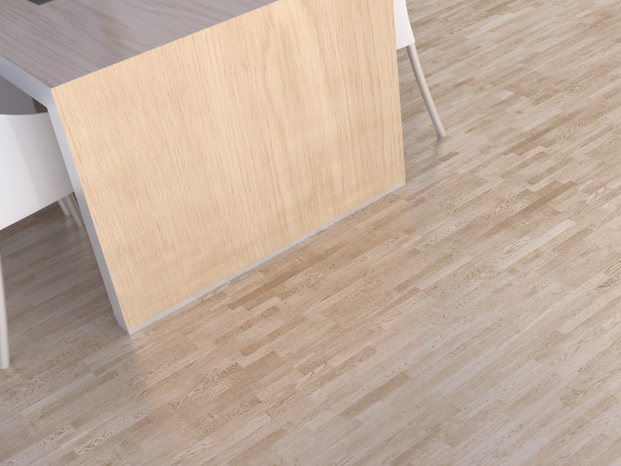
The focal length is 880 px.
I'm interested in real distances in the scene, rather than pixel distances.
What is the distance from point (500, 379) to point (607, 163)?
102 cm

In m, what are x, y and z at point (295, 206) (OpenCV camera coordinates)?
(-0.04, -0.07, 2.53)

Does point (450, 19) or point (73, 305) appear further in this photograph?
point (450, 19)

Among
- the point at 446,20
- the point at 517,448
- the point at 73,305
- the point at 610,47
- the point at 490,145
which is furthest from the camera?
the point at 446,20

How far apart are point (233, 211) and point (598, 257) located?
3.25 feet

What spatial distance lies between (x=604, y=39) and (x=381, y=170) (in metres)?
1.37

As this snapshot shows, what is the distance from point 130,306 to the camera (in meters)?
2.30

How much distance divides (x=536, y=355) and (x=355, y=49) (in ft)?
3.16

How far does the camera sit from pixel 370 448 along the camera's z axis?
1908 mm

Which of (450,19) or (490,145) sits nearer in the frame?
(490,145)

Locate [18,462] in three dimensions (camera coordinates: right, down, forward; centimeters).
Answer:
(-67, 53, 200)

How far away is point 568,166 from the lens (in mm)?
2762

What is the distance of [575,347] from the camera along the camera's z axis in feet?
6.86

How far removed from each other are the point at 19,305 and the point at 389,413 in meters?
1.15

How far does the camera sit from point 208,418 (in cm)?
204

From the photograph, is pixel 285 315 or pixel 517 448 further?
pixel 285 315

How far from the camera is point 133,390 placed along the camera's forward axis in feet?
7.07

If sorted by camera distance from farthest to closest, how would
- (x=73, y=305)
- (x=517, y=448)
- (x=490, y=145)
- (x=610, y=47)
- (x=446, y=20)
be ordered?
(x=446, y=20) → (x=610, y=47) → (x=490, y=145) → (x=73, y=305) → (x=517, y=448)

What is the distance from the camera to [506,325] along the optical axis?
86.0 inches

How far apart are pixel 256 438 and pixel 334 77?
1.02 m

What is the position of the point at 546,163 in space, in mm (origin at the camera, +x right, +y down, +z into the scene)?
(744, -220, 2792)

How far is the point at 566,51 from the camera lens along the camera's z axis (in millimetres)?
3455

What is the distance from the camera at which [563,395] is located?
1969 mm
